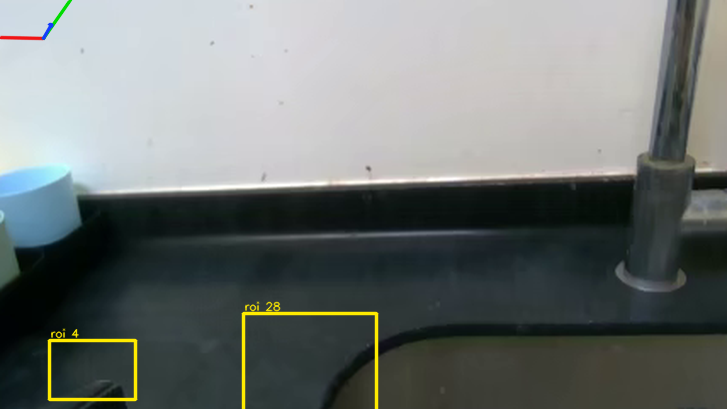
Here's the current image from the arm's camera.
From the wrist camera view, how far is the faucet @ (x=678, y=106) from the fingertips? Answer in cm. 32.7 cm
